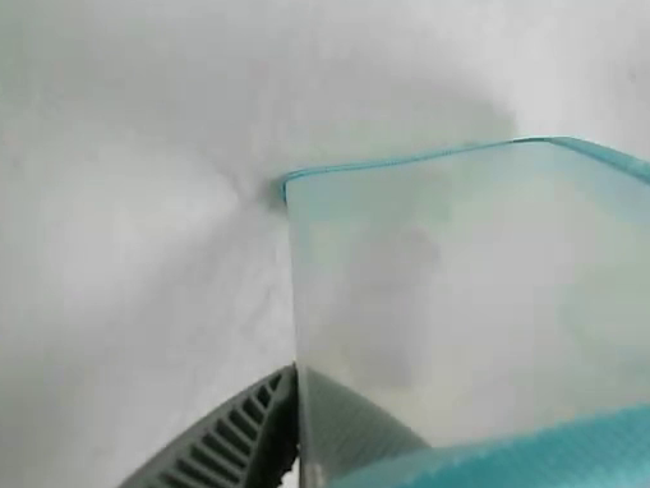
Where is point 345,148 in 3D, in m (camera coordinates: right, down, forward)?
(0.010, -0.046, 0.279)

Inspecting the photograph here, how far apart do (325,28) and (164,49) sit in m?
0.077

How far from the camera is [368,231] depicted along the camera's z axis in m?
0.247

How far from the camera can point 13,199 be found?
0.272 metres

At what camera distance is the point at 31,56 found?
276 millimetres

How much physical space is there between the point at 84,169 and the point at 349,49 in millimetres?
138

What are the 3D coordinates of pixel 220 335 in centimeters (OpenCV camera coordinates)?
(-5.0, 4.3, 27.3)

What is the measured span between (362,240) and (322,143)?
6.0 cm

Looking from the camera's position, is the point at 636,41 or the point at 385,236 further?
the point at 636,41

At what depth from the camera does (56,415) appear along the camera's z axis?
0.268 metres

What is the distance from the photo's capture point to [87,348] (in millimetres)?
270

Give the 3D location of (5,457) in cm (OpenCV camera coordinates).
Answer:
(-14.8, 9.9, 26.7)

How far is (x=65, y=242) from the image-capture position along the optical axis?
0.893 ft

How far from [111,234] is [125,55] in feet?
0.278

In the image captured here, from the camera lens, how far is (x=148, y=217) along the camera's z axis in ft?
0.899

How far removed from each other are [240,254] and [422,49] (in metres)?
0.132

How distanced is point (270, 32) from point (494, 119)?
0.116 meters

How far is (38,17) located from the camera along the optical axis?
27.7 centimetres

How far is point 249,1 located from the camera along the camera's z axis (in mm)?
281

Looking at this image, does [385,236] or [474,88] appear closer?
[385,236]
